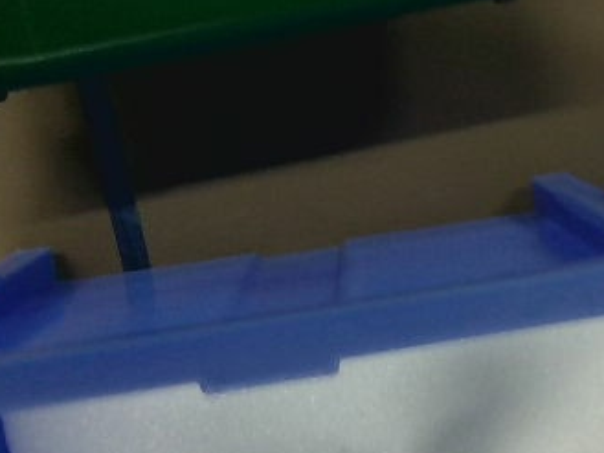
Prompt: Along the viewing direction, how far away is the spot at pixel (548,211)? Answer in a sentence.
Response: From the viewpoint of this photo, the spot at pixel (548,211) is 11.6 in away.

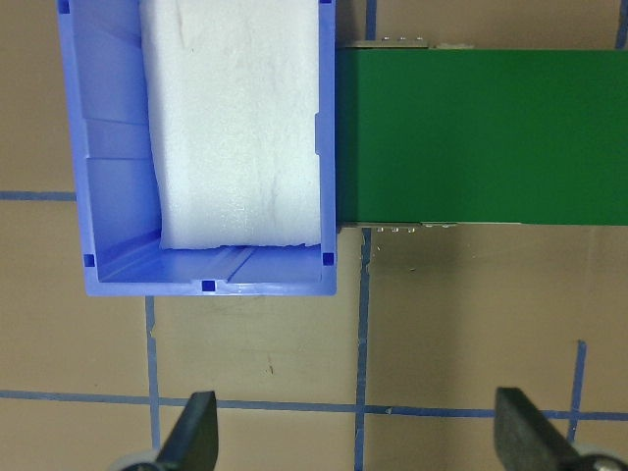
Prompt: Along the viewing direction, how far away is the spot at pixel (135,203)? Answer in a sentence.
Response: From the viewpoint of this photo, the spot at pixel (135,203) is 16.7 in away.

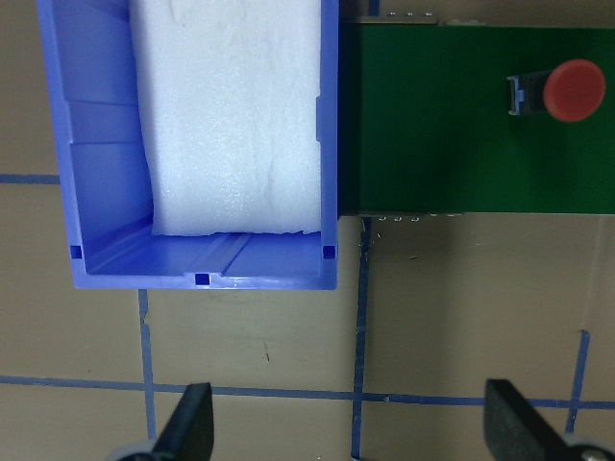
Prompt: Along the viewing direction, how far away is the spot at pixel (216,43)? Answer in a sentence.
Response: From the viewpoint of this photo, the spot at pixel (216,43) is 15.5 in away.

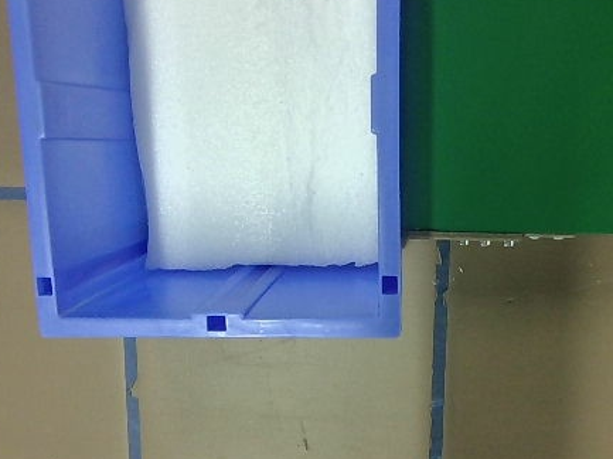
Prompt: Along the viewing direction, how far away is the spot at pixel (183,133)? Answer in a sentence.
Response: From the viewpoint of this photo, the spot at pixel (183,133) is 18.0 in away.

